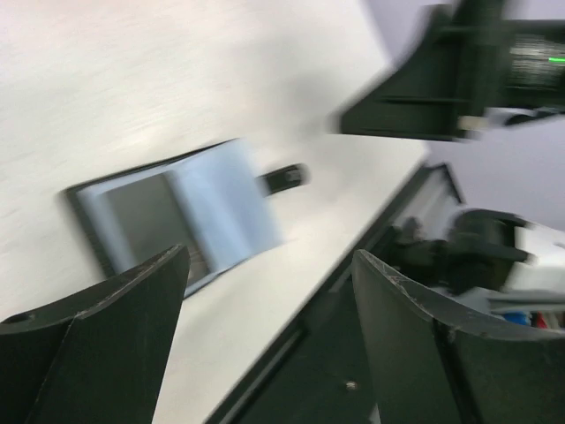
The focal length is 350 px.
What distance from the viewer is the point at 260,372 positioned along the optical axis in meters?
0.297

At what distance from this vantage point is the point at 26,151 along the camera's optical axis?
212mm

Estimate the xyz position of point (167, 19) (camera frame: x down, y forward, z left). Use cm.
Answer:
(-17.3, 30.3, 10.0)

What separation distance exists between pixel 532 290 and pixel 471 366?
39.2 cm

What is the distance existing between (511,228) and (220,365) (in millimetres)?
326

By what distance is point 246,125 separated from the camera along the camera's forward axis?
34.1 cm

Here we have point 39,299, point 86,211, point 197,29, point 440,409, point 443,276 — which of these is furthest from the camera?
point 443,276

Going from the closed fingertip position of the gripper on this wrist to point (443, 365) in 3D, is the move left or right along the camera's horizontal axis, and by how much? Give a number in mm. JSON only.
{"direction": "right", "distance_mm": 36}

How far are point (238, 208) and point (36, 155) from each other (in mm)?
151

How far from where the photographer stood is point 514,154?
0.602 m

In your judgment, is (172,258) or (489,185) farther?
(489,185)

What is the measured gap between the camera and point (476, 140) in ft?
2.059

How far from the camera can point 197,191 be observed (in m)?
0.279

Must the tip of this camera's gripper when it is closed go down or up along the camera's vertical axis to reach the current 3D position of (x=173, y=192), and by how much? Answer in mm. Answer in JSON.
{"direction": "up", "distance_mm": 35}

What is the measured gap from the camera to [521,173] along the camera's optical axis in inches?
23.99

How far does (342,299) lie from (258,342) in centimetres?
12.7

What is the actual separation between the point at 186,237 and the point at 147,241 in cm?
3.0

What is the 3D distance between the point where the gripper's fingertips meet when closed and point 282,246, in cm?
19.2

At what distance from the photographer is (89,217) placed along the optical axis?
22.3 cm

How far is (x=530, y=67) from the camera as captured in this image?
0.698 ft

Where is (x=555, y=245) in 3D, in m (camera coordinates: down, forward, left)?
(0.030, 0.350, -0.281)

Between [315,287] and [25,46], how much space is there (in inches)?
12.07

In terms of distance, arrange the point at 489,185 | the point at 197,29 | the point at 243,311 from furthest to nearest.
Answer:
the point at 489,185 > the point at 197,29 > the point at 243,311

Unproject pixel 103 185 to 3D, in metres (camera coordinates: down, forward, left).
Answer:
(-0.020, 0.232, 0.119)

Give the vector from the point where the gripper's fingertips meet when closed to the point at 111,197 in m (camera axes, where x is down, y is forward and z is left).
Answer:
(-0.030, 0.083, 0.109)

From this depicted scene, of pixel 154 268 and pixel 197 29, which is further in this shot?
pixel 197 29

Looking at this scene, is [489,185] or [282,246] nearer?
[282,246]
